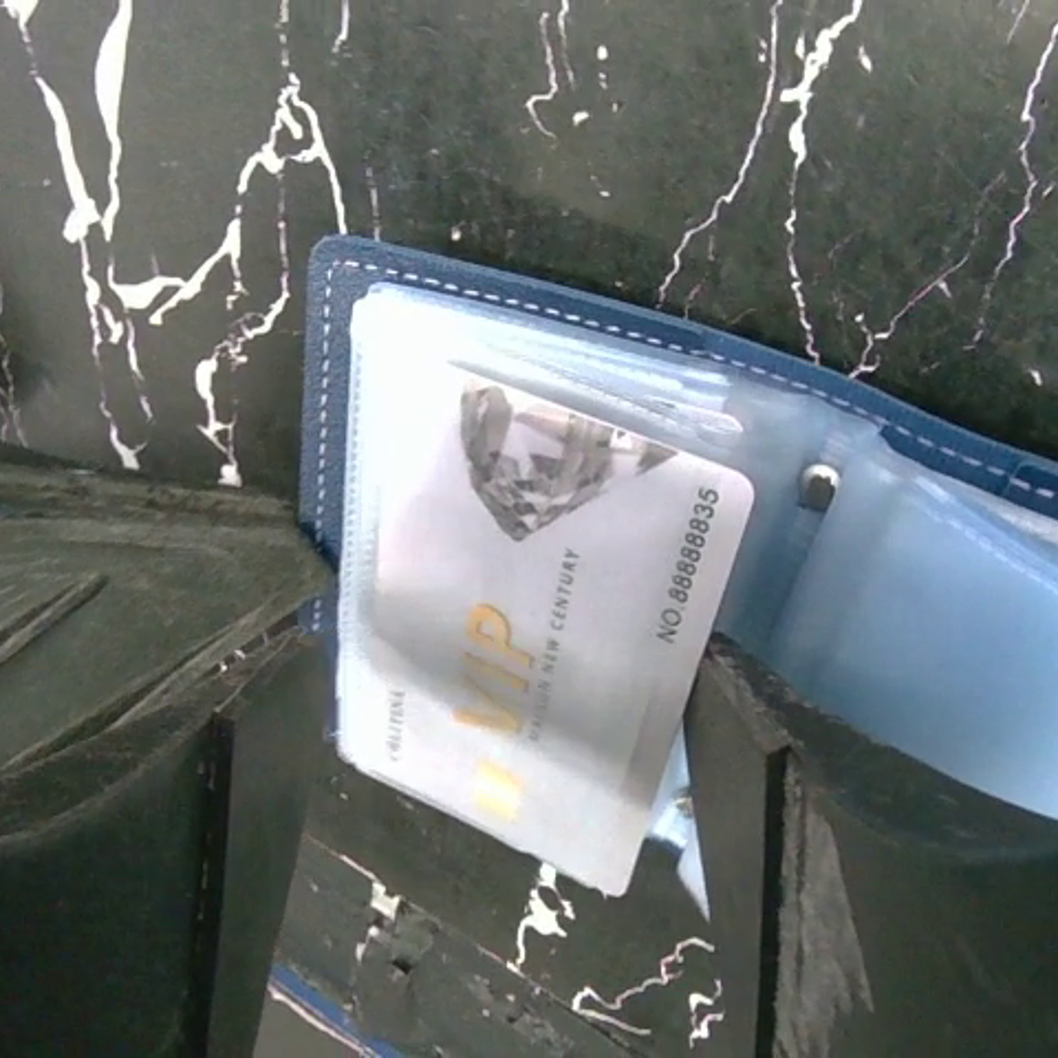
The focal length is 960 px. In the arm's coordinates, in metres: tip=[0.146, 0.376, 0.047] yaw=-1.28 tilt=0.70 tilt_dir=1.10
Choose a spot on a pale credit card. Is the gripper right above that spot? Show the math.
Pale credit card: pixel (543, 534)
Going straight down, the gripper lands at: (502, 647)
Gap right in the picture ≈ 0.009 m
Gap up in the picture ≈ 0.021 m
Picture right, in the arm's axes = (cos(yaw), sin(yaw)) = (cos(-1.28), sin(-1.28)) = (0.287, -0.958)
Picture up, in the arm's axes = (-sin(yaw), cos(yaw)) = (0.958, 0.287)
Move = gap right * picture right + gap up * picture up = 0.009 * (0.287, -0.958) + 0.021 * (0.958, 0.287) = (0.023, -0.003) m
New position = tip + move = (0.146, 0.376) + (0.023, -0.003) = (0.169, 0.373) m
Distance to move = sqrt(0.023^2 + (-0.003)^2) = 0.023 m
Lined up (within 0.02 m)? 0.023 >= 0.02, so no
